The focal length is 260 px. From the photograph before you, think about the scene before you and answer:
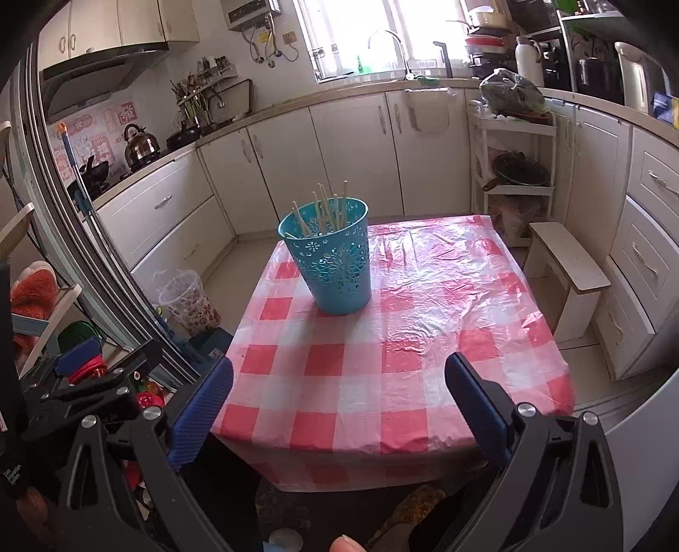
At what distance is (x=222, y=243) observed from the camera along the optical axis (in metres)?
1.559

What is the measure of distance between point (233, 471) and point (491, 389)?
0.416 metres

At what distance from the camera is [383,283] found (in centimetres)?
46.7

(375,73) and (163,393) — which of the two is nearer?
(163,393)

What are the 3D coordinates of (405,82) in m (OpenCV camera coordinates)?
(0.292, -0.891, 0.870)

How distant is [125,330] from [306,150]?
3.713ft

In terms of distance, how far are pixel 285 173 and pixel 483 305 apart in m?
1.247

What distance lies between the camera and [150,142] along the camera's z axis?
3.583 feet

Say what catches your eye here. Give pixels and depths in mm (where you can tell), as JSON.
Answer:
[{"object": "chopsticks", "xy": [326, 210], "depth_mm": 415}, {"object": "small wooden stool", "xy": [568, 263]}]

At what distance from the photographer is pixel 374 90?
933 mm

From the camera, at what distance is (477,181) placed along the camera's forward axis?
40.39 inches

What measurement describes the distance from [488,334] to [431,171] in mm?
1049

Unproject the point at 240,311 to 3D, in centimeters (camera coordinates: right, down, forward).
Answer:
(-47.6, 13.0, 118.7)

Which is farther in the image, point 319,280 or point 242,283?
point 242,283

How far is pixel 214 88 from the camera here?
133.1cm

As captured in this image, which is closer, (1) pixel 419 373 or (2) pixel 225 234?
(1) pixel 419 373

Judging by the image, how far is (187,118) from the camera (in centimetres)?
142.7

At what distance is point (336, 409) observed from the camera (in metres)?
0.303
